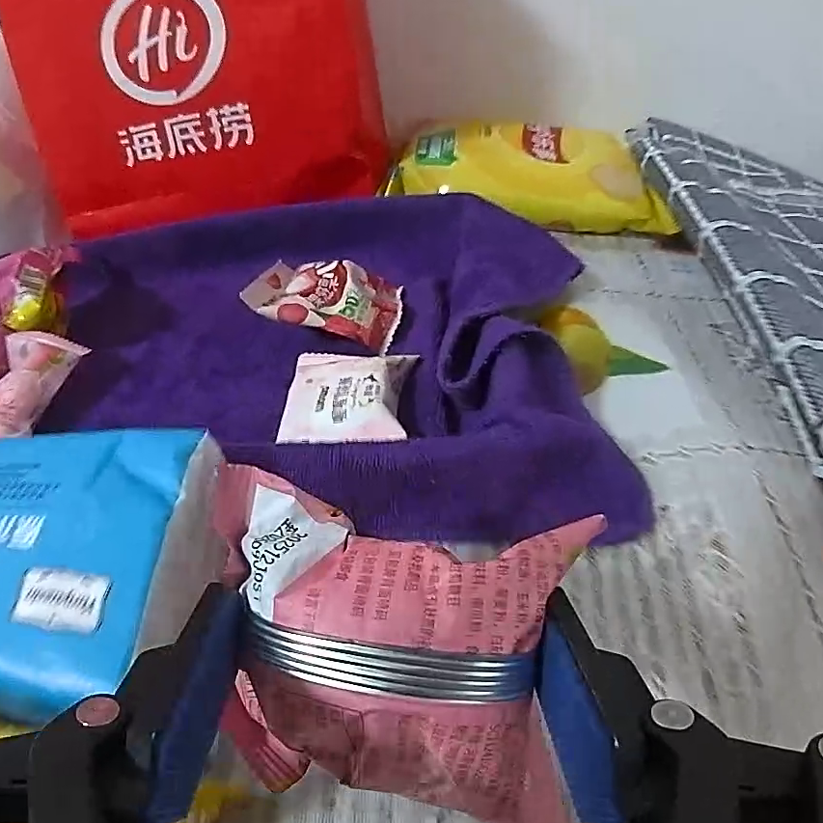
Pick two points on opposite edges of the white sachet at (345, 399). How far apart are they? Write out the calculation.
Physical size: about 4.4 cm
Endpoints: (287, 399), (397, 400)
Size in the image = sqrt((397 - 287)^2 + (400 - 399)^2) = 110 px
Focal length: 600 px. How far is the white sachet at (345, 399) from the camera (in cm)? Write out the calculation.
Distance from the camera = focal length * physical size / size in the image = 600 * 4.4 / 110 = 24.0 cm
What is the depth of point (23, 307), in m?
0.261
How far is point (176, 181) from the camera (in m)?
0.337
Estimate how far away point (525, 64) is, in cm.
36.3
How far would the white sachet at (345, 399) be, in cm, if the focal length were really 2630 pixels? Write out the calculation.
Distance from the camera = focal length * physical size / size in the image = 2630 * 4.4 / 110 = 105.2 cm
